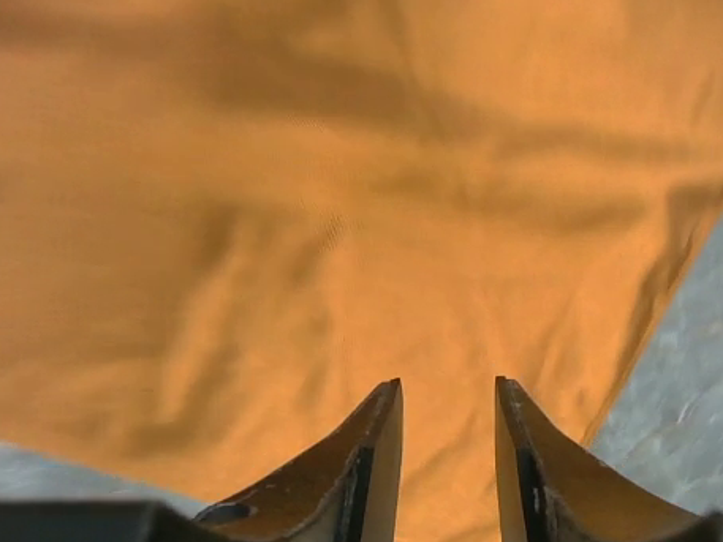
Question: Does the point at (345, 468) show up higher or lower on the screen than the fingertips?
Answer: Lower

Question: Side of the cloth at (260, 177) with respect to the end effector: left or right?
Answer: Left

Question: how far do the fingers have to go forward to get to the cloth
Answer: 81 mm

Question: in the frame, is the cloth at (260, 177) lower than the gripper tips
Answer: No

